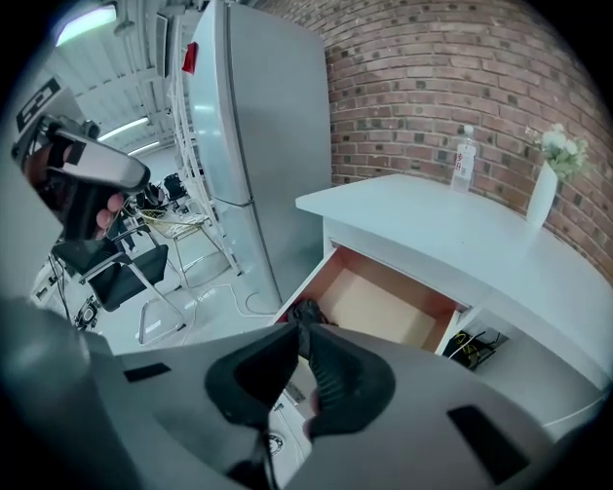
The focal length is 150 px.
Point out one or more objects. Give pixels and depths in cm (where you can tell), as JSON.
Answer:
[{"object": "bottle", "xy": [463, 152]}, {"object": "grey refrigerator", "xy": [259, 142], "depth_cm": 42.8}]

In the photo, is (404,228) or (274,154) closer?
(404,228)

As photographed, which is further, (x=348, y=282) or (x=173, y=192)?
(x=173, y=192)

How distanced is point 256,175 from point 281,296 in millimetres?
635

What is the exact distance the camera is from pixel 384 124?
49.7cm

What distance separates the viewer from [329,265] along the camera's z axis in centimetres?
34.6

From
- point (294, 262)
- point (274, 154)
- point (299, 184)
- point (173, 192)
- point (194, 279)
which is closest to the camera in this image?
point (274, 154)

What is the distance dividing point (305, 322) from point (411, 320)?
23.4 cm

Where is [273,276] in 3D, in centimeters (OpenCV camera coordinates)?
(-16.4, 15.5, 71.2)

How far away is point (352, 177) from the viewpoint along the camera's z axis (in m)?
0.742

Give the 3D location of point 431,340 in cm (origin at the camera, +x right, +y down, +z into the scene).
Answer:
(24.6, 18.6, 20.6)

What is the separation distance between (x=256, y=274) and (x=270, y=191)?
1.481ft

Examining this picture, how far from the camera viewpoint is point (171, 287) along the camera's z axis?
0.993 meters

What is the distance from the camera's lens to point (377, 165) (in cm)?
61.5

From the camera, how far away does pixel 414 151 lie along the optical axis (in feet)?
1.538

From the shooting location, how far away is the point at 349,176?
0.753m

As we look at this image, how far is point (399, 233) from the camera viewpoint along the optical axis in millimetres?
165

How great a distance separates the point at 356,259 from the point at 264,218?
38.3cm
